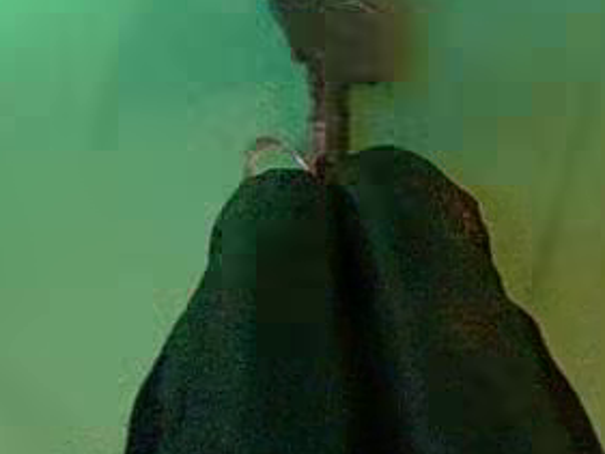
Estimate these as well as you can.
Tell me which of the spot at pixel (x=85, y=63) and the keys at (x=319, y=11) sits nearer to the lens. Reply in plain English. The keys at (x=319, y=11) is the nearer one.
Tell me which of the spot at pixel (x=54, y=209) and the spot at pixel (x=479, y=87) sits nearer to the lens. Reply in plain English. The spot at pixel (x=479, y=87) is the nearer one.
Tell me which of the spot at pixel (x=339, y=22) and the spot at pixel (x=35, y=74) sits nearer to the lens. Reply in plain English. The spot at pixel (x=339, y=22) is the nearer one.
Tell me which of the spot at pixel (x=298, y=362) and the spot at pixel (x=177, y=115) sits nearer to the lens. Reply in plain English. The spot at pixel (x=298, y=362) is the nearer one.
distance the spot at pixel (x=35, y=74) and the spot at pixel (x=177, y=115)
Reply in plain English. Around 2.6 centimeters.
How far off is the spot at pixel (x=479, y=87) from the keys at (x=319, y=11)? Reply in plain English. ~1.9 centimeters
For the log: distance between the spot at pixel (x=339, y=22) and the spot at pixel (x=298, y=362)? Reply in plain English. It's about 4.1 centimeters.
